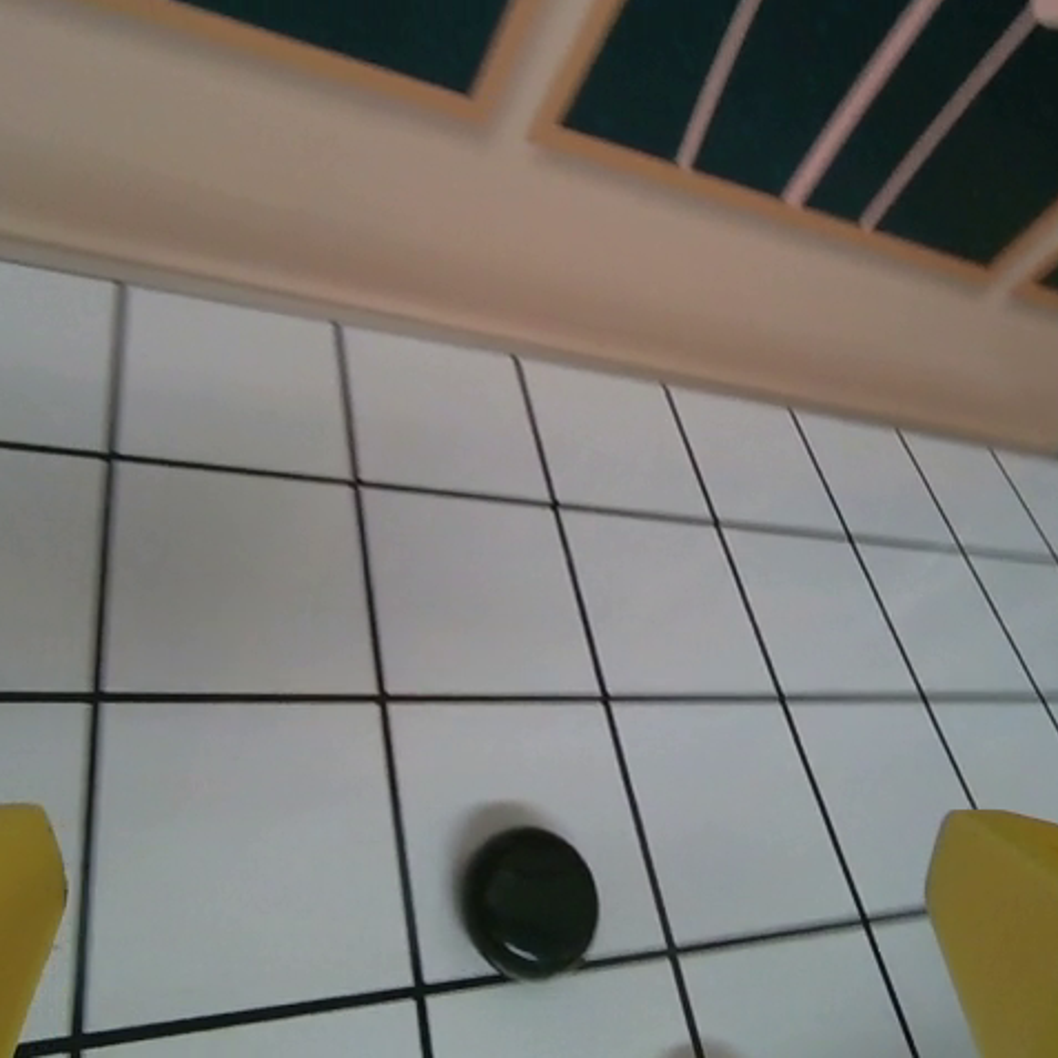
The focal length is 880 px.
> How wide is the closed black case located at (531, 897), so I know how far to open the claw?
48 mm.
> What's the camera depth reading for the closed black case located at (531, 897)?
291 mm.
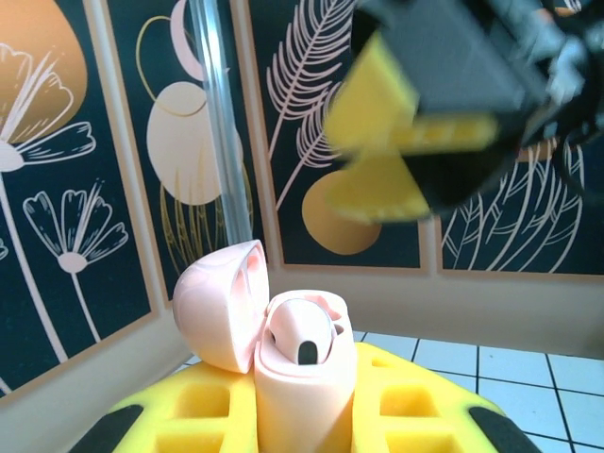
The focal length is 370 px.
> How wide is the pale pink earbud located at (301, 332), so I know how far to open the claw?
14 mm.
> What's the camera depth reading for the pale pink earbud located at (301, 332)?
72 mm.
